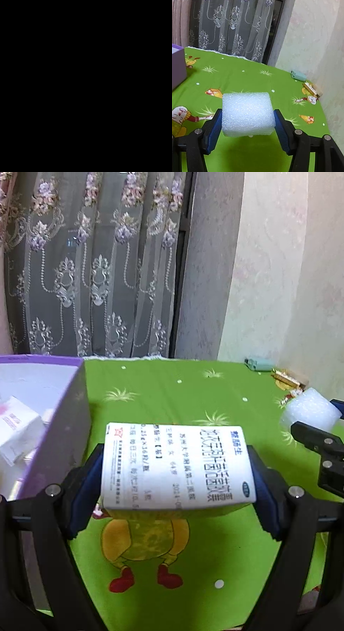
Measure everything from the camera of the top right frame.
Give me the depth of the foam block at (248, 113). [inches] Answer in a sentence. The camera sees the foam block at (248, 113) at a depth of 4.3 in.
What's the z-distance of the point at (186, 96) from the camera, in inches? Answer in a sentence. From the lens, the point at (186, 96) is about 10.2 in away.
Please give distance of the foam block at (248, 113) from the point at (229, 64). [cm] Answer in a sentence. The segment joining the foam block at (248, 113) and the point at (229, 64) has a length of 38.8 cm.
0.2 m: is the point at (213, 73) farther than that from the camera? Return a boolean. true
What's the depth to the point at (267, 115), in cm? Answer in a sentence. Looking through the camera, the point at (267, 115) is about 11.1 cm away.
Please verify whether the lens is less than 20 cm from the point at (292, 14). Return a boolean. false
